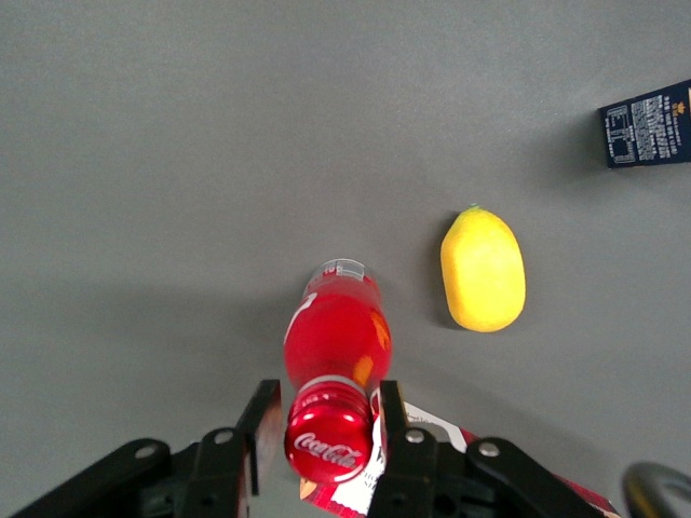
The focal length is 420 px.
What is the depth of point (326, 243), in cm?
29.9
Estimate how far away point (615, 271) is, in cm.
30.7
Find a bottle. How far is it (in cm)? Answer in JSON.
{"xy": [334, 340], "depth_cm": 16.9}
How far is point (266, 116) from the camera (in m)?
0.284
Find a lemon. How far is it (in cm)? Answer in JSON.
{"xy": [483, 270], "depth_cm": 26.0}
